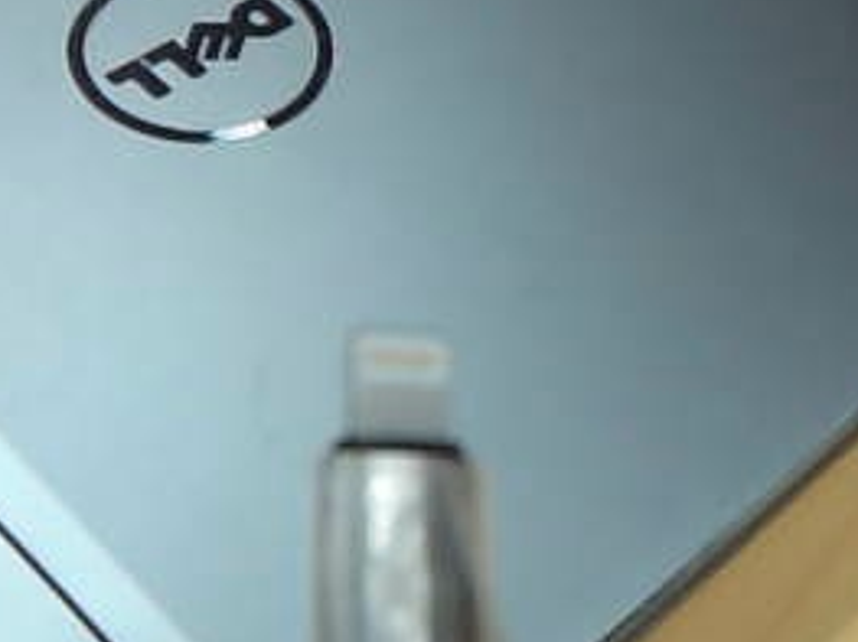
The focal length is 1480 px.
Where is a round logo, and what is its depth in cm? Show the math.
Location: (194, 50)
Endpoints: (70, 52), (331, 52)
Span in pixels = 331 − 70 = 261 px
Real span ≈ 4.0 cm
Depth = focal length × real span / span in pixels = 1480 × 4.0 / 261 = 22.7 cm
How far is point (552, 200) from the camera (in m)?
0.223
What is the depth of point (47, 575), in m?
0.182
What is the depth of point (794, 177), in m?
0.230
